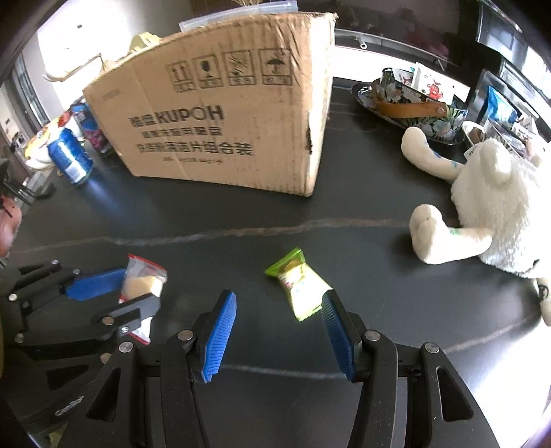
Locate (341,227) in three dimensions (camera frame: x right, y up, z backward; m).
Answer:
(0.054, 0.008, -0.177)

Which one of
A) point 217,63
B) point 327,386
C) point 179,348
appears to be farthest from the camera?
point 327,386

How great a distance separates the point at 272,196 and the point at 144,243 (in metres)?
0.138

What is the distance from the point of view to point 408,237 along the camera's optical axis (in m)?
0.168

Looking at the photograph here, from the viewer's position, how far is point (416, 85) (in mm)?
188

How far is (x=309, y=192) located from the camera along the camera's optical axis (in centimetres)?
18.6

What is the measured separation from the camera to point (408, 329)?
5.12 inches

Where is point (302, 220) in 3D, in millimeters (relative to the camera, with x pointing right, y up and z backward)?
(21, 15, -183)

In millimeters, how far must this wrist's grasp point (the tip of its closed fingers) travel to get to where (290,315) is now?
27

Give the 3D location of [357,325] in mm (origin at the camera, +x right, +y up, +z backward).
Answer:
(35, -39, -84)

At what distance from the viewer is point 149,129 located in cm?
14.9

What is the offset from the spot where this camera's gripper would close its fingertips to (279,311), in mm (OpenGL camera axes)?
(-1, -17, -18)

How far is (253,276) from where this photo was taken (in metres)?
0.162

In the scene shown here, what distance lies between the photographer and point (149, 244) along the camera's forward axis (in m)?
0.183

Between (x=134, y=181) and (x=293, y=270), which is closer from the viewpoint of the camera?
(x=293, y=270)

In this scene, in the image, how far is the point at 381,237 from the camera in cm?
17.0

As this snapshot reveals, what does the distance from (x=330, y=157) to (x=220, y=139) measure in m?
0.126

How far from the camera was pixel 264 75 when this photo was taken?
0.308ft

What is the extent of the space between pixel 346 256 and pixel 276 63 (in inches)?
5.71

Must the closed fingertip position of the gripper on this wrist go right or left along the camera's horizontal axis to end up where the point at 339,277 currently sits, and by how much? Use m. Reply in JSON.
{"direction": "right", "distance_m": 0.045}

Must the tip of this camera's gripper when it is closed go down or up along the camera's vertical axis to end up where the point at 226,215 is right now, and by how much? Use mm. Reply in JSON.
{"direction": "up", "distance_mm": 57}

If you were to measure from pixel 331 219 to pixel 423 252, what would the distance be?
0.085 metres

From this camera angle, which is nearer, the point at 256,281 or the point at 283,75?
the point at 283,75

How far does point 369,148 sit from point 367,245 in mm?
134

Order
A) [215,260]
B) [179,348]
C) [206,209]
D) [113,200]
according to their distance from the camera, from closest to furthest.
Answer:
1. [179,348]
2. [215,260]
3. [206,209]
4. [113,200]

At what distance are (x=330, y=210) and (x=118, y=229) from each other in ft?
0.769

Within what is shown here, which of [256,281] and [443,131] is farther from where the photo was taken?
[443,131]
